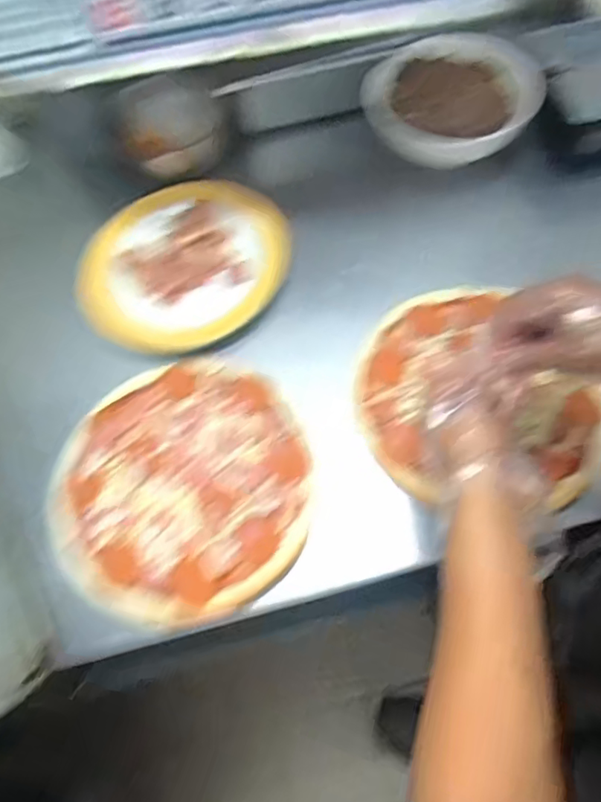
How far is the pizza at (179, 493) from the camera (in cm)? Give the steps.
Edge pixels: (177, 362), (177, 628)
Actual size: about 26.2 cm
Size in the image = 628 - 362 = 266 px
Focal length: about 560 px
Depth = focal length * actual size / size in the image = 560 * 26.2 / 266 = 55.2 cm
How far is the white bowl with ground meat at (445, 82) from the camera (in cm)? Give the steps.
Edge pixels: (360, 97), (545, 97)
Actual size: about 23.1 cm
Size in the image = 545 - 360 = 185 px
Depth = focal length * actual size / size in the image = 560 * 23.1 / 185 = 69.9 cm
